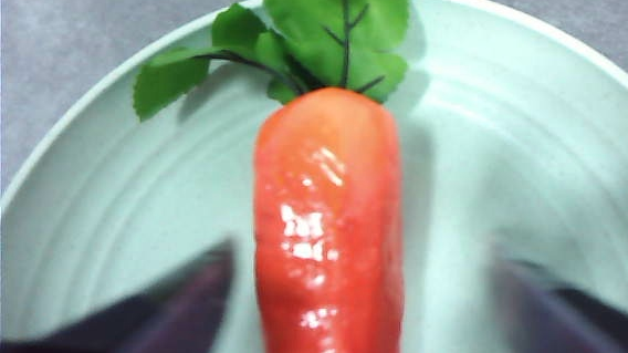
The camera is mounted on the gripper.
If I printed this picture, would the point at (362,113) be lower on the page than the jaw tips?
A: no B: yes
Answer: A
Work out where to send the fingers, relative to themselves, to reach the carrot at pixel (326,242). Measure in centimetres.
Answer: Left by 0.8 centimeters, then up by 1.4 centimeters, then back by 1.9 centimeters.
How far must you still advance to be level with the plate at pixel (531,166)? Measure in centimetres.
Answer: 2.3 centimeters.
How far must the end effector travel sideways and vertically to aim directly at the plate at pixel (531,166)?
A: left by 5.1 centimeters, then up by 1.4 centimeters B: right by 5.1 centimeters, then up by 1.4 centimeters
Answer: B
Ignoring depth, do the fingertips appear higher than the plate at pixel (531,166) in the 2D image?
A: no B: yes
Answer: A
